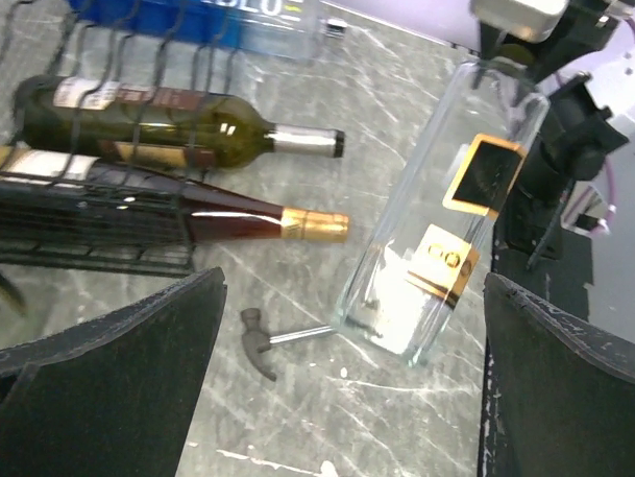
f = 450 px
What's the green bottle at column 238, row 137's width?
[a] 0.129 metres [b] 0.070 metres

[b] 0.070 metres

Looking at this picture, how long is the green bottle at column 238, row 137?
[a] 0.288 metres [b] 0.420 metres [c] 0.198 metres [d] 0.612 metres

[a] 0.288 metres

Camera-to-gold cap at column 309, row 225 range?
[a] 0.190 metres [b] 0.412 metres [c] 0.088 metres

[b] 0.412 metres

